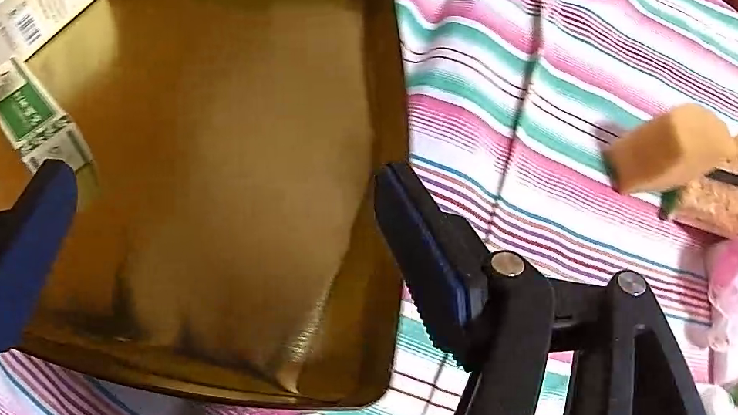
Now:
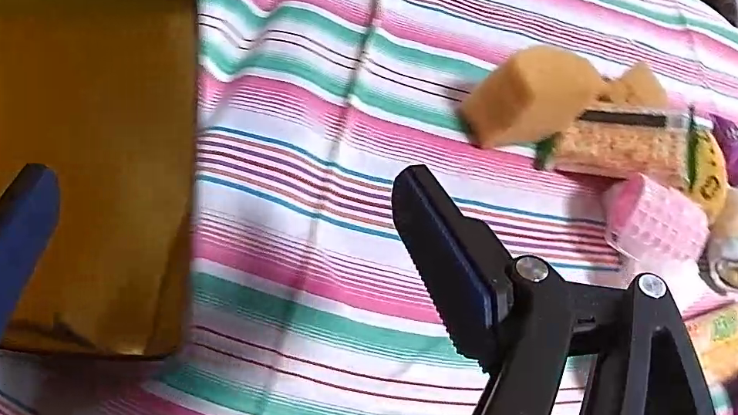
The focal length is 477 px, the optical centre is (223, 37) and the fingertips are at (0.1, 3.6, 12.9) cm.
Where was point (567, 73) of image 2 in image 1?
[711, 134]
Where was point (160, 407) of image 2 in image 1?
out of view
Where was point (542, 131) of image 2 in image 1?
[674, 184]
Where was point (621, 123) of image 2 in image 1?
[737, 186]
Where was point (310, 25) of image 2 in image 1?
[478, 45]
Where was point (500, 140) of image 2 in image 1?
[639, 188]
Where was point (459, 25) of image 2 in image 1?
[607, 61]
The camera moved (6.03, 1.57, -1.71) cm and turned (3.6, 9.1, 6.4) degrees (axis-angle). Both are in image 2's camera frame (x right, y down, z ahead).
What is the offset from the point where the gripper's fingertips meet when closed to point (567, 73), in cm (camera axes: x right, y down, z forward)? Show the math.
In image 1: (711, 134)
Lens distortion: too large to triangulate
Estimated depth: about 20.5 cm
Right of the camera: about 18.3 cm
Down from the camera: about 1.9 cm
Offset = (right, down, depth) - fingertips = (18.3, 1.9, 20.5) - (0.1, 3.6, 12.9) = (18.2, -1.7, 7.6) cm
If I closed now, would that point be between the fingertips? no
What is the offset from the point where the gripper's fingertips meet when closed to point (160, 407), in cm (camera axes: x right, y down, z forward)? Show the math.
In image 1: out of view, so can't triangulate
Estimated depth: about 15.4 cm
Right of the camera: about -2.7 cm
Down from the camera: about 15.5 cm
Offset = (right, down, depth) - fingertips = (-2.7, 15.5, 15.4) - (0.1, 3.6, 12.9) = (-2.8, 11.9, 2.5) cm
If I closed now, would that point be between the fingertips? no
